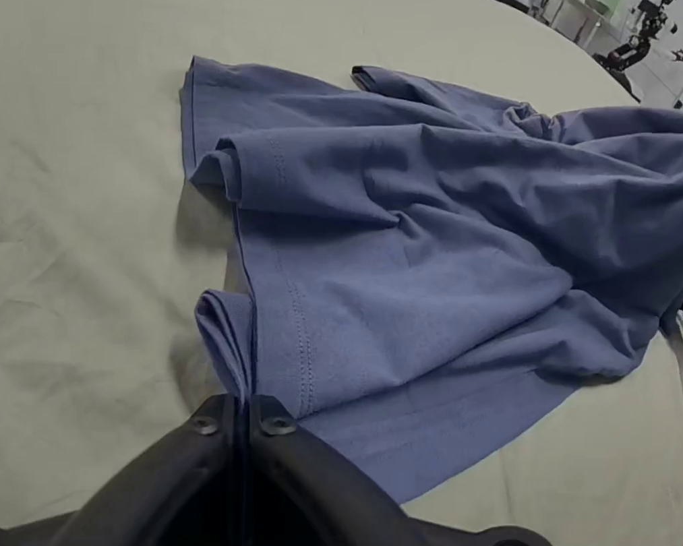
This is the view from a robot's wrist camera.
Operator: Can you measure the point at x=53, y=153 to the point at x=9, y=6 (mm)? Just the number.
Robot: 293
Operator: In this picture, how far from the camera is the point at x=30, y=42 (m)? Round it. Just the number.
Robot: 0.20
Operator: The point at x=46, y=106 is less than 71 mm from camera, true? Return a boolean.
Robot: false
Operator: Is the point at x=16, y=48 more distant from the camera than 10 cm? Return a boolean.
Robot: true
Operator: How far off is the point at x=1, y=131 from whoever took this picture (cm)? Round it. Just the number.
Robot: 15
